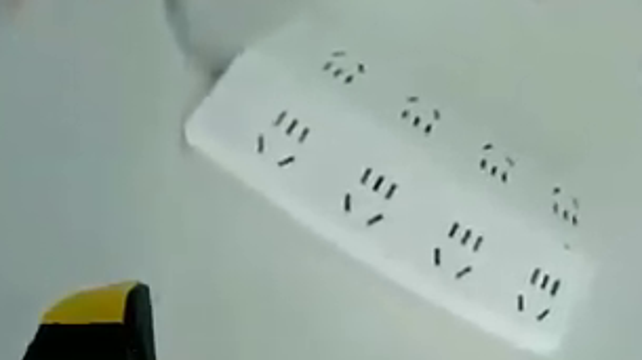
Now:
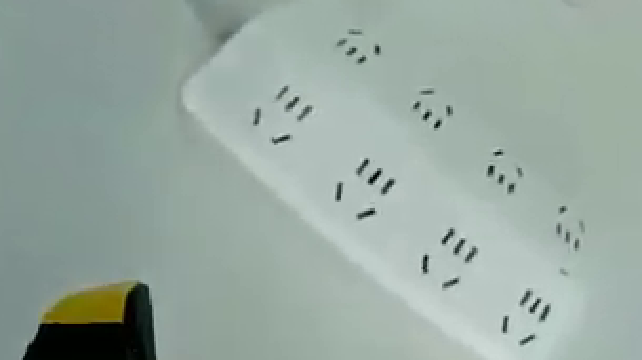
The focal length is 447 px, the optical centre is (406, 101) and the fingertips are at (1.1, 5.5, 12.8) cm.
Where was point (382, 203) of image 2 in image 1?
[387, 207]
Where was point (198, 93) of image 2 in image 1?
[201, 128]
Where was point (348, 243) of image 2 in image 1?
[361, 247]
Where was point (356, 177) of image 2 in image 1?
[362, 187]
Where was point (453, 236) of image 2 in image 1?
[459, 229]
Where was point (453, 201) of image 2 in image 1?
[453, 197]
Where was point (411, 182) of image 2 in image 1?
[412, 184]
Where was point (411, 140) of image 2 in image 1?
[406, 146]
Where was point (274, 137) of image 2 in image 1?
[279, 161]
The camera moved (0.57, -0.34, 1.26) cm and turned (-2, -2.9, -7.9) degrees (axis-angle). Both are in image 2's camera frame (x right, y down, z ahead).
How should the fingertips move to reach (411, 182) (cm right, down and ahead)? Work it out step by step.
Match in image 1: (412, 184)
Lens distortion: small
Corrected for the turn = (412, 184) rotated by (2, 2.9, 7.9) degrees = (424, 170)
Parallax in x = 424 - 411 = 13 px
Pixels from centre = 424 - 406 = 18 px
Depth = (focal length * move right - pixels from centre * move ahead) / parallax = (447 * 0.57 - 18 * 1.26) / 13 = (254.79 - 22.68) / 13 = 232.11 / 13 = 17.9 cm
Right of the camera = (x - centre x) * depth / focal length = (411 - 406) * 17.9 / 447 = 0.2 cm
Down from the camera = (y - centre y) * depth / focal length = (182 - 101) * 17.9 / 447 = 3.2 cm
Offset = (right, down, depth) - fingertips = (0.2, 3.2, 17.9) - (1.1, 5.5, 12.8) = (-0.9, -2.3, 5.1) cm
Would the fingertips close on that exact spot? no
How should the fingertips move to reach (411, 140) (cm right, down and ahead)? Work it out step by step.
Match in image 1: (406, 146)
Lens distortion: too large to triangulate
Depth ~ 19.6 cm
Right of the camera = (x - centre x) * depth / focal length = (411 - 406) * 19.6 / 447 = 0.2 cm
Down from the camera = (y - centre y) * depth / focal length = (140 - 101) * 19.6 / 447 = 1.7 cm
Offset = (right, down, depth) - fingertips = (0.2, 1.7, 19.6) - (1.1, 5.5, 12.8) = (-0.9, -3.8, 6.8) cm
Would the fingertips close on that exact spot? no
